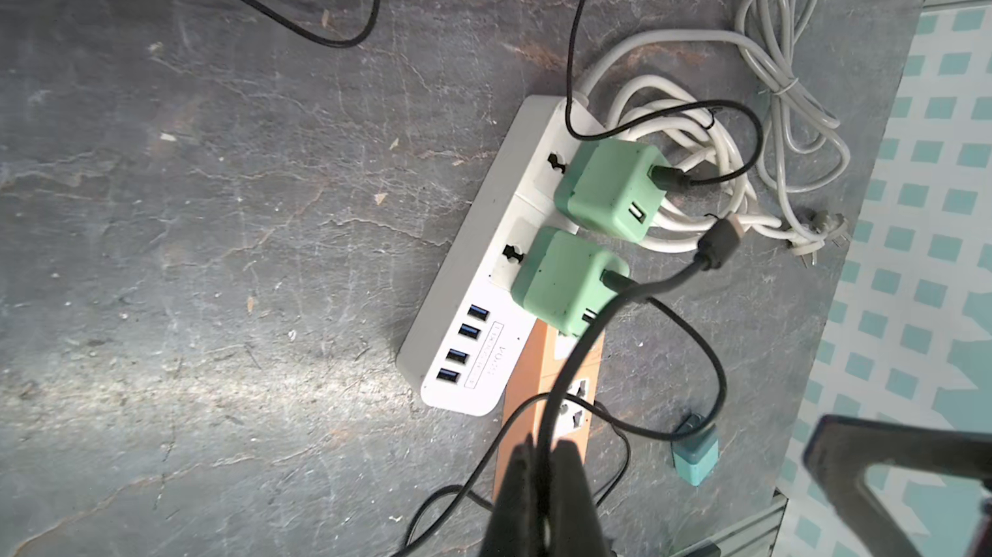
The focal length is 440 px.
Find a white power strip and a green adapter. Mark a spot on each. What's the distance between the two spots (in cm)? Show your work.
White power strip: at (464, 344), depth: about 21.1 cm
Green adapter: at (559, 290), depth: about 19.9 cm
Offset in the image plane: about 5.3 cm
Depth offset = 21.1 - 19.9 = 1.2 cm
Straight-line distance = sqrt(offset in the image plane^2 + depth offset^2) = sqrt(5.3^2 + 1.2^2) = 5.4 cm
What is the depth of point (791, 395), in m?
0.592
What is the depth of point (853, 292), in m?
0.656
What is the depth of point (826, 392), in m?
0.654
